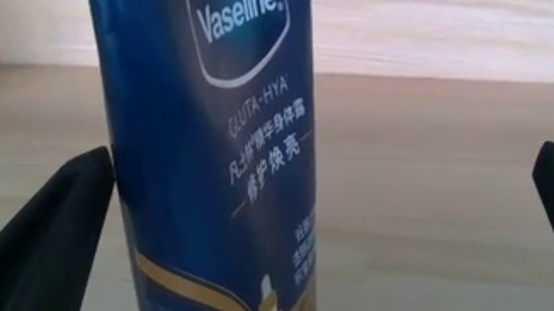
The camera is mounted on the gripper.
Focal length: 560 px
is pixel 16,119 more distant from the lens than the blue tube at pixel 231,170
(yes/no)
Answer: yes
